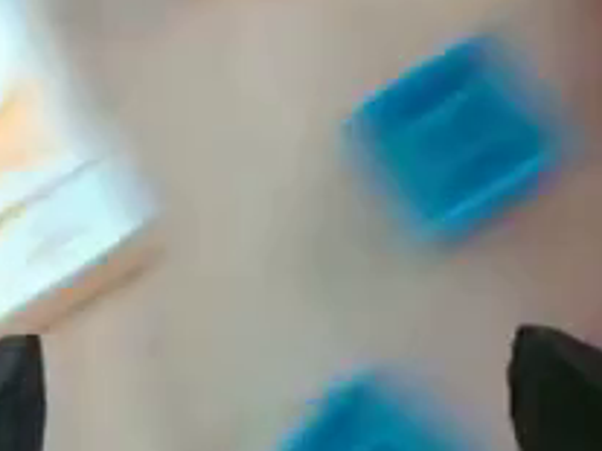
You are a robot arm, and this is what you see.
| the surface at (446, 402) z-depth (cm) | 21.1 |
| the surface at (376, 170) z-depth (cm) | 21.6 |
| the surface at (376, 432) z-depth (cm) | 19.1 |
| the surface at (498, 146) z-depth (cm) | 20.1 |
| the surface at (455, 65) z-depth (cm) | 20.7 |
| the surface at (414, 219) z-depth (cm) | 20.5 |
